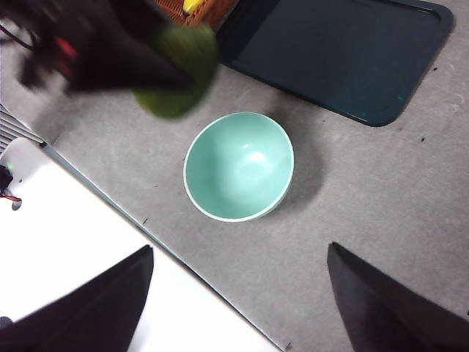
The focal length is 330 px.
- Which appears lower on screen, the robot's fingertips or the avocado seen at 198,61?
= The robot's fingertips.
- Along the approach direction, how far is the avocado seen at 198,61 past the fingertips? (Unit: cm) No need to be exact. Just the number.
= 13
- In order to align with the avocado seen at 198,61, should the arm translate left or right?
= left
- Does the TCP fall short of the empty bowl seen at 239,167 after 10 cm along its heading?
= Yes.
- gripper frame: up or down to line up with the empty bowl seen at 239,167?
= down
